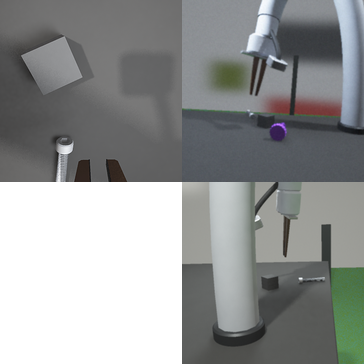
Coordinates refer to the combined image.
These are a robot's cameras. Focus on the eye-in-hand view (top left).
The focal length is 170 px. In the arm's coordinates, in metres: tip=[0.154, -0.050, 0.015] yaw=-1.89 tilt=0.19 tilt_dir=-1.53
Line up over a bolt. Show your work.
Bolt: at (63, 157)
Where the gripper would land: (77, 106)
Gap right in the image ≈ -0.017 m
Gap up in the image ≈ -0.053 m
Image right, in the arm's axes = (cos(yaw), sin(yaw)) = (cos(-1.89), sin(-1.89)) = (-0.314, -0.949)
Image up, in the arm's axes = (-sin(yaw), cos(yaw)) = (0.949, -0.314)
Move = gap right × image right + gap up × image up = -0.017 × (-0.314, -0.949) + (-0.053) × (0.949, -0.314) = (-0.045, 0.033) m
Target = tip + move = (0.154, -0.050) + (-0.045, 0.033) = (0.109, -0.017) m
Distance to move = √((-0.045)² + 0.033²) = 0.056 m
Already lined up (within 0.02 m)? 0.056 ≥ 0.02, so no
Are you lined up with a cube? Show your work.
Cube: at (51, 64)
Where the gripper would land: (77, 106)
Gap right in the image ≈ -0.024 m
Gap up in the image ≈ 0.053 m
Image right, in the arm's axes = (cos(yaw), sin(yaw)) = (cos(-1.89), sin(-1.89)) = (-0.314, -0.949)
Image up, in the arm's axes = (-sin(yaw), cos(yaw)) = (0.949, -0.314)
Move = gap right × image right + gap up × image up = -0.024 × (-0.314, -0.949) + 0.053 × (0.949, -0.314) = (0.058, 0.006) m
Target = tip + move = (0.154, -0.050) + (0.058, 0.006) = (0.212, -0.044) m
Distance to move = √(0.058² + 0.006²) = 0.058 m
Lined up (within 0.02 m)? 0.058 ≥ 0.02, so no
